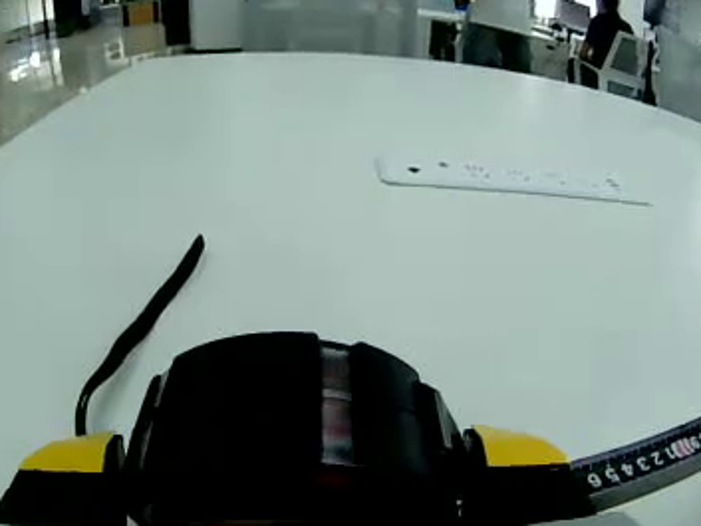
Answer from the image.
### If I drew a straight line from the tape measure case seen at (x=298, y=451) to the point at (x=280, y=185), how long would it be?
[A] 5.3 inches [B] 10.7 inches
[B]

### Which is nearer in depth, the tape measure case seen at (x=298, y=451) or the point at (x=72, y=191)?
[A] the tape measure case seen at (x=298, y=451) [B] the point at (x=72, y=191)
[A]

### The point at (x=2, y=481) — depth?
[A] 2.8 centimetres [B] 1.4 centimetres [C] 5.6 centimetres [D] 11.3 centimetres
[D]

